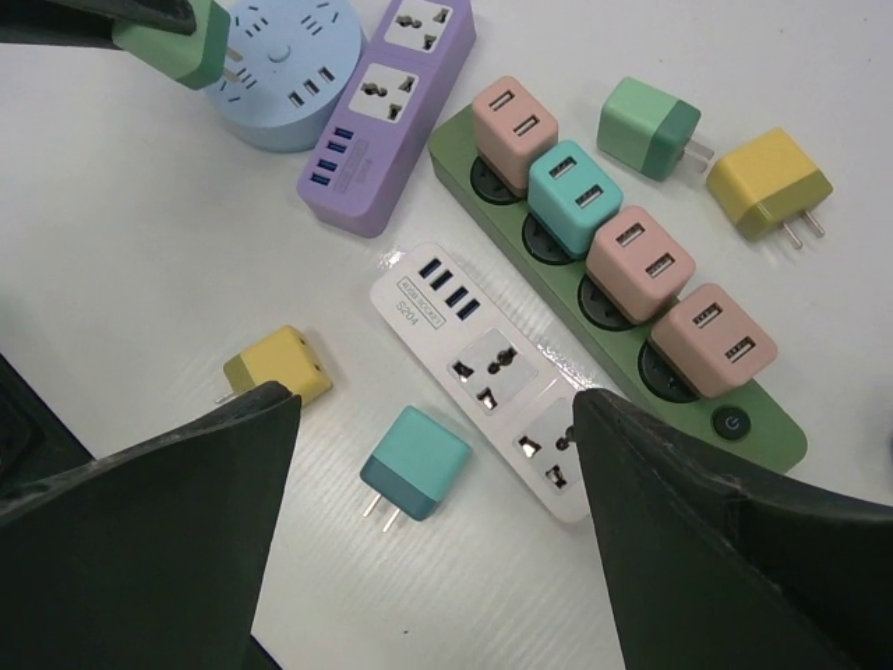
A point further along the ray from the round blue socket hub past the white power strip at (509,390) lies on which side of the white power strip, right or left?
Right
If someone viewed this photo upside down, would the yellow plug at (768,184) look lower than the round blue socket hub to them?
No
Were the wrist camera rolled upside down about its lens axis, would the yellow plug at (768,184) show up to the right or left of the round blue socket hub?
Left
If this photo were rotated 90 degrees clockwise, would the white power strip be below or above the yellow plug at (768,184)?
Above
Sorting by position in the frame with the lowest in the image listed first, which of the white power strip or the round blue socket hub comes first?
The white power strip
